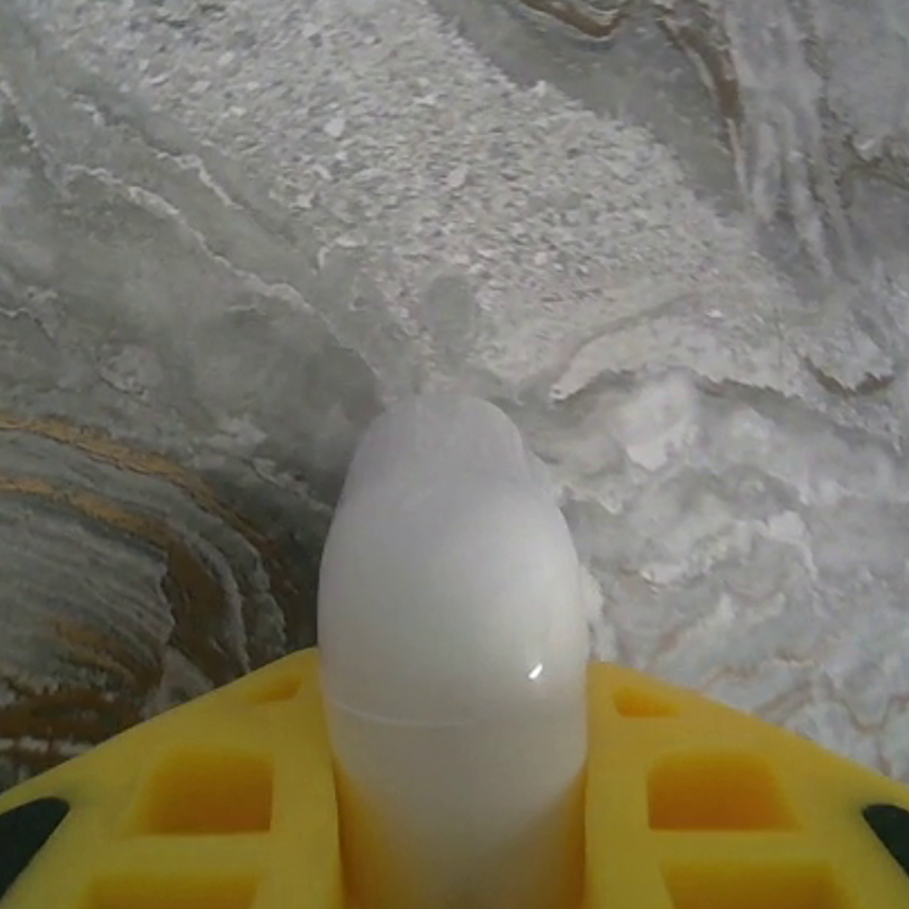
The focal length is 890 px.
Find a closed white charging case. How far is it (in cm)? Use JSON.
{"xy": [451, 606], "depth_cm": 6.3}
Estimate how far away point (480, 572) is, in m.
0.06
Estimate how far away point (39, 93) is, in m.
0.10
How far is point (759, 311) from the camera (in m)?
0.19
